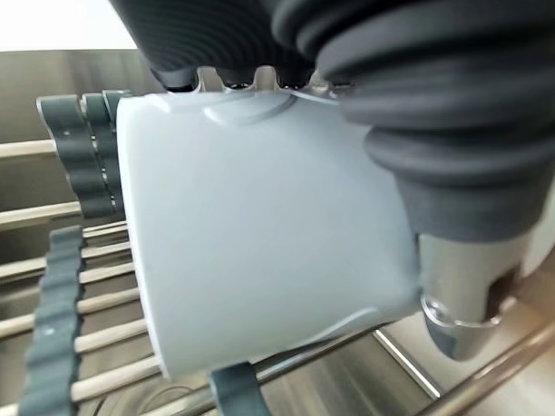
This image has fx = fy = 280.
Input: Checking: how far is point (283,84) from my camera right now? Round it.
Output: About 10 centimeters.
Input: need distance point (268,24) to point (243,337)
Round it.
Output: I'd say 8 centimeters.
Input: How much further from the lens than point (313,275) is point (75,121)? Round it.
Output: About 5 centimeters.
